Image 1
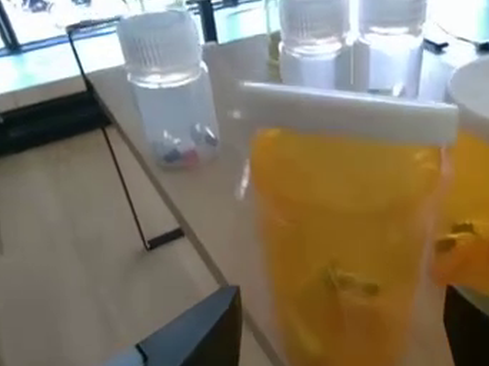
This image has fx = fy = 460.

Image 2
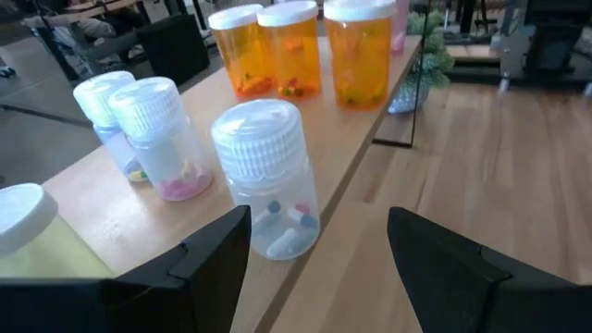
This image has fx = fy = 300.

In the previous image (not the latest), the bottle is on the right.
